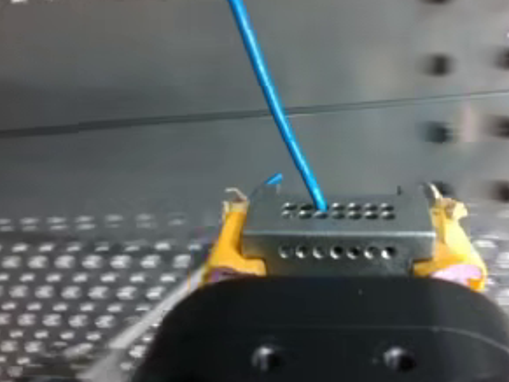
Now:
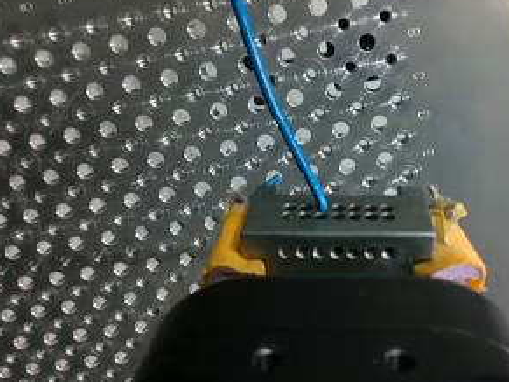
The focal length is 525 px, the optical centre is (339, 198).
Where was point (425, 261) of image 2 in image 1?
moved
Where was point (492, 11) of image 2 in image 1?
out of view
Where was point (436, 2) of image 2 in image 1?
out of view
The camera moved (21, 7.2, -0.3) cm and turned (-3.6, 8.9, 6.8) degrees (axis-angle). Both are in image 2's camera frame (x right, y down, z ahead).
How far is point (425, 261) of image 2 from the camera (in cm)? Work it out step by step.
Same point in image 1: it moved, so can't triangulate
Estimated depth ~ 11.8 cm
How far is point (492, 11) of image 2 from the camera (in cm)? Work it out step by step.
Same point in image 1: out of view, so can't triangulate
Estimated depth ~ 26.8 cm
